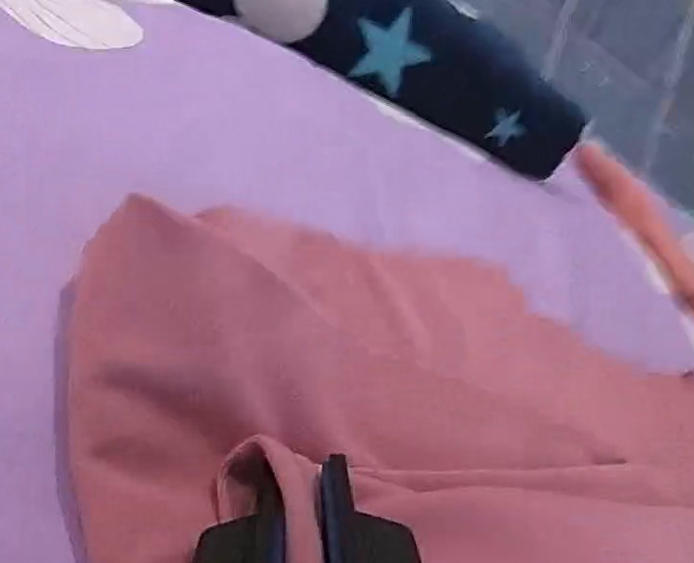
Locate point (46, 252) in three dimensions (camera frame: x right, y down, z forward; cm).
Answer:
(-7.3, -0.8, 13.2)

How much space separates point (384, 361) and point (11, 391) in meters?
0.100

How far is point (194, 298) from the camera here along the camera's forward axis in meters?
0.136

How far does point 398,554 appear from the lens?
89 millimetres

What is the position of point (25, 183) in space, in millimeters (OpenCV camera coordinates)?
(-86, -28, 143)

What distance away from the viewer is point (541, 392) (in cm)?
21.2

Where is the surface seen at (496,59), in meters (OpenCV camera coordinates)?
(0.103, -0.152, 0.377)

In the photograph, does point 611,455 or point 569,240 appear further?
point 569,240

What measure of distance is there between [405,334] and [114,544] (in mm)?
113

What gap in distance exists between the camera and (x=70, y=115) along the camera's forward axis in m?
0.173

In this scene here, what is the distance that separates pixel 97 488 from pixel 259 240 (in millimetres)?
92

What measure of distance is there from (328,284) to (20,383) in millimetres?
95

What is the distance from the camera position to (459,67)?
14.61 inches

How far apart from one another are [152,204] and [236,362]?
0.050m

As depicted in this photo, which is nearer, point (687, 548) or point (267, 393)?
point (267, 393)

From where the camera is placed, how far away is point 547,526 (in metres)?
0.161

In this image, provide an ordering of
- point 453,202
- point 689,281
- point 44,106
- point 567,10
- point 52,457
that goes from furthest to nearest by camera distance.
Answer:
point 567,10 > point 689,281 > point 453,202 > point 44,106 > point 52,457

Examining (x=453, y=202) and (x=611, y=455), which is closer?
(x=611, y=455)

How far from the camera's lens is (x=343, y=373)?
0.498ft

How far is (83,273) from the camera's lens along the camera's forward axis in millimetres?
131

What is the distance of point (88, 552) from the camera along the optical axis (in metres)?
0.092

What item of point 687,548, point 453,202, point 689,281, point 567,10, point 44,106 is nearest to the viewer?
point 44,106

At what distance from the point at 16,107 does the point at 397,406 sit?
0.147m
